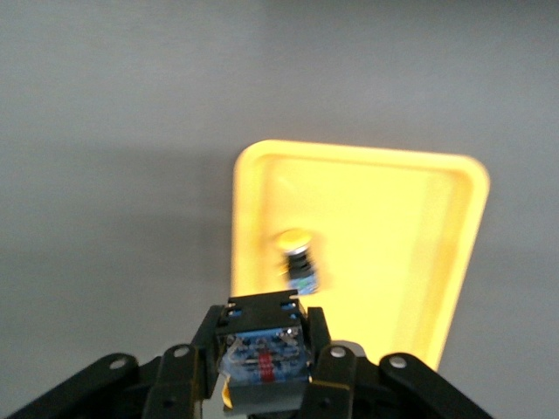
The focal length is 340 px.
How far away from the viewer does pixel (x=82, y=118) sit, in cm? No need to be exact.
39 cm

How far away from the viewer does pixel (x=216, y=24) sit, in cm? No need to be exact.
35 cm

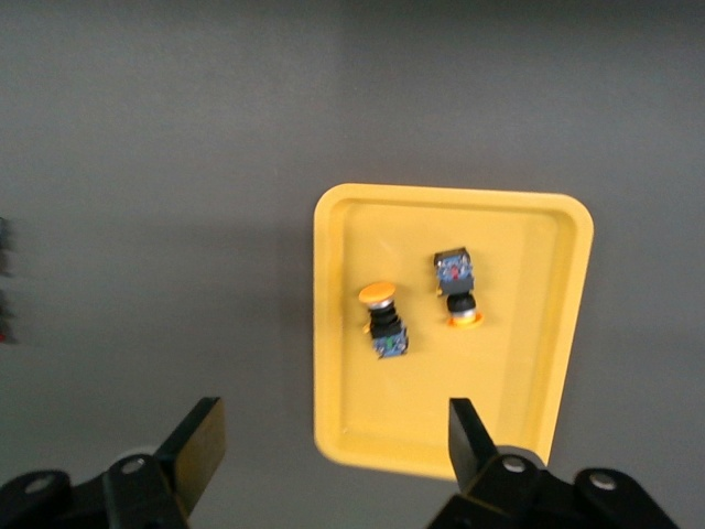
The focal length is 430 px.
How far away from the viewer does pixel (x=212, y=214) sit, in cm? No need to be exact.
48 cm

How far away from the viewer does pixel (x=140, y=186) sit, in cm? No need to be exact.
49 cm

